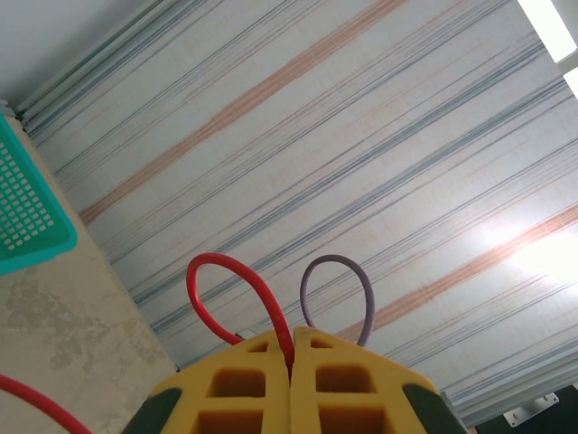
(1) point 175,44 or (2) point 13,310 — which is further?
(1) point 175,44

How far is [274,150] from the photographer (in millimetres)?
723

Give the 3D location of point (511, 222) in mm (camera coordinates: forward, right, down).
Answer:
(682, 442, 16)

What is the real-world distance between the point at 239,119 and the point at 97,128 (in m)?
0.321

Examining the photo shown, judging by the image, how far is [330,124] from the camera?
704 millimetres

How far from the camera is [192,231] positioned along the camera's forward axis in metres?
0.763

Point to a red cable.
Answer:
[219, 260]

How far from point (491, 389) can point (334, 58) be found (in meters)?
0.748

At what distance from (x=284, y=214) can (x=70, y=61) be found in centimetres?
56.5

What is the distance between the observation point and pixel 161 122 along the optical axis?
0.745 m

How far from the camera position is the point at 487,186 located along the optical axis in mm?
680

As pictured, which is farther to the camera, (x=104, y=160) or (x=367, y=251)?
(x=104, y=160)

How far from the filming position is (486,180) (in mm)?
679

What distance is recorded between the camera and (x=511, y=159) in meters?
0.669

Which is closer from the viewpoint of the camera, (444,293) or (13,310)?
(13,310)

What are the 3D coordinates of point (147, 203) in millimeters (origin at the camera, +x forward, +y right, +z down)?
(769, -301, -24)

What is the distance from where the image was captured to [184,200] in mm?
758

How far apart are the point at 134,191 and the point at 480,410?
0.864 meters
